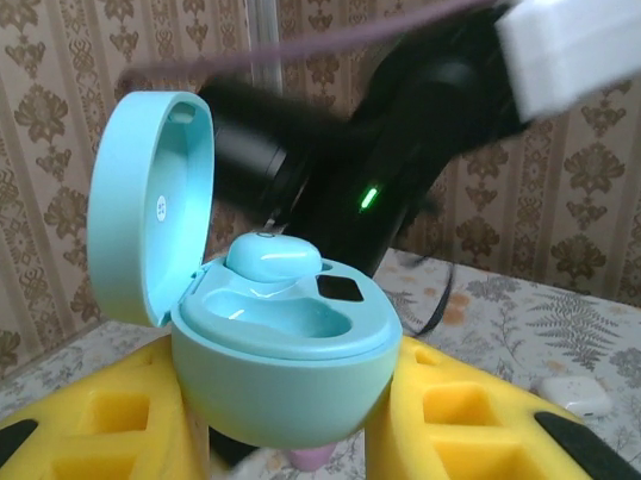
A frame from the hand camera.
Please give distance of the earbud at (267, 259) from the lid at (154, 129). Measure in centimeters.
4.0 centimeters
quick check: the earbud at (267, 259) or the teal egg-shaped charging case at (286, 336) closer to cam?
The teal egg-shaped charging case is in front.
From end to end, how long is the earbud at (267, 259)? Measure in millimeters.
20 millimeters or so.
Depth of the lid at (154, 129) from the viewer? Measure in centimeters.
Looks like 6.5 centimeters.
